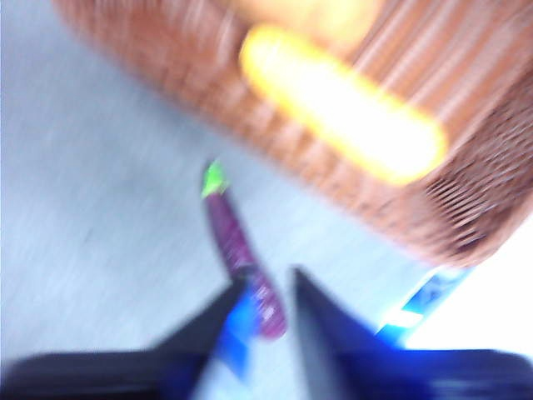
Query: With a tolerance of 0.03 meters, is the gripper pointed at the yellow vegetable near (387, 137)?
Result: no
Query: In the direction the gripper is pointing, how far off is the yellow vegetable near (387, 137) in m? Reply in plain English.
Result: Something like 0.145 meters.
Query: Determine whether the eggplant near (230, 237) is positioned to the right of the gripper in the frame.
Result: no
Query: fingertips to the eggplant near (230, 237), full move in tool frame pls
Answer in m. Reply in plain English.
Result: It's 0.037 meters to the left, 0.076 meters down and 0.185 meters forward in the gripper's frame.
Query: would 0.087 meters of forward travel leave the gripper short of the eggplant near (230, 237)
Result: yes
